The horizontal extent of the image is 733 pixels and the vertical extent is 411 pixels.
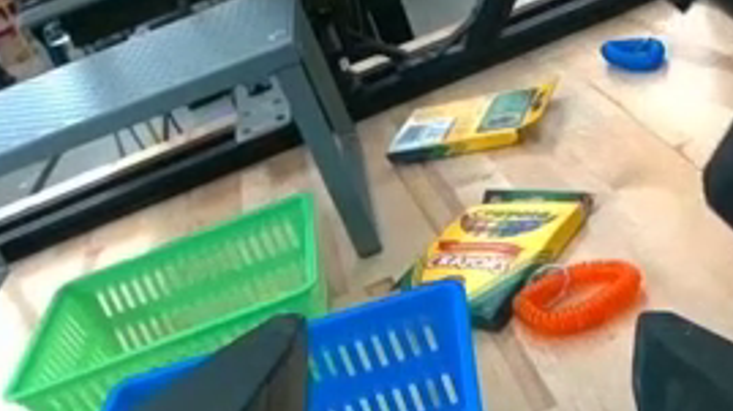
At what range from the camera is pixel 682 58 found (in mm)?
607

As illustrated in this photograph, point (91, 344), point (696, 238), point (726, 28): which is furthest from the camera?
point (726, 28)

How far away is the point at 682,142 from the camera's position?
1.643ft

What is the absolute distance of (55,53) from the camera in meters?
1.179

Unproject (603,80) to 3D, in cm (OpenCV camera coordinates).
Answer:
(17.0, -9.0, 62.4)

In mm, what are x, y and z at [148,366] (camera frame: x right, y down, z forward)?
(-96, 71, 394)

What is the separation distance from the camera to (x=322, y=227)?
578mm

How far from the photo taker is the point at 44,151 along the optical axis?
0.478 meters

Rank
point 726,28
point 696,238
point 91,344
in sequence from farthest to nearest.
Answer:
point 726,28 > point 91,344 > point 696,238

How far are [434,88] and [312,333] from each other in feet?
1.407

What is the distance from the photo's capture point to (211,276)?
49.2 centimetres

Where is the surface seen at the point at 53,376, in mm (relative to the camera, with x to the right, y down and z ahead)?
(-152, 83, 435)

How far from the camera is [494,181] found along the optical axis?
54.9 centimetres

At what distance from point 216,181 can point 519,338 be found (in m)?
0.411

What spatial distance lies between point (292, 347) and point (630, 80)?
557mm

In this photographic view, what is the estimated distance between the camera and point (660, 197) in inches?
17.89

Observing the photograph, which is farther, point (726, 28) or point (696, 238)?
point (726, 28)

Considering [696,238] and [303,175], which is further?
[303,175]

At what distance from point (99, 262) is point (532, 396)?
42.1 centimetres

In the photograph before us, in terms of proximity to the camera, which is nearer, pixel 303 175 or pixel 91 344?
pixel 91 344

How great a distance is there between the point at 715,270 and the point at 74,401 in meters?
0.289

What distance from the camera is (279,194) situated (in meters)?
0.666

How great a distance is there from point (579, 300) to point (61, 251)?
1.560 feet
